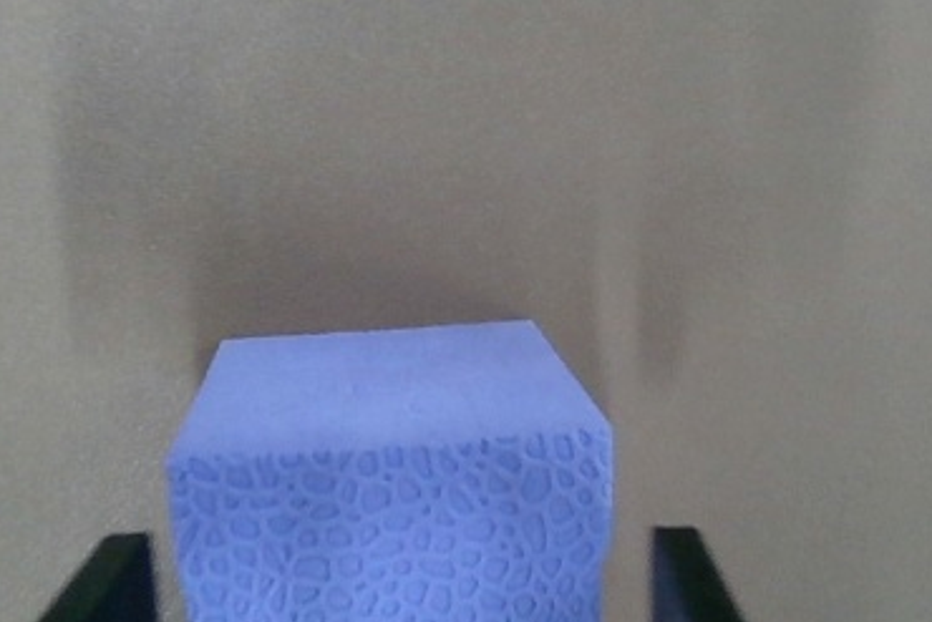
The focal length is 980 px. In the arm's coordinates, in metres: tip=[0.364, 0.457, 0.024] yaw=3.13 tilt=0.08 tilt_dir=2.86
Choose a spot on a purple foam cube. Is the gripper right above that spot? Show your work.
Purple foam cube: at (391, 499)
Going straight down, the gripper lands at: (402, 557)
Error right in the picture ≈ -0.001 m
Error up in the picture ≈ 0.025 m
Picture right, in the arm's axes = (cos(yaw), sin(yaw)) = (cos(3.13), sin(3.13)) = (-1.000, 0.012)
Picture up, in the arm's axes = (-sin(yaw), cos(yaw)) = (-0.012, -1.000)
Move = error right * picture right + error up * picture up = -0.001 * (-1.000, 0.012) + 0.025 * (-0.012, -1.000) = (0.001, -0.025) m
New position = tip + move = (0.364, 0.457) + (0.001, -0.025) = (0.365, 0.432) m
Length of the move = sqrt(0.001^2 + (-0.025)^2) = 0.025 m
Lined up (within 0.02 m)? 0.025 >= 0.02, so no
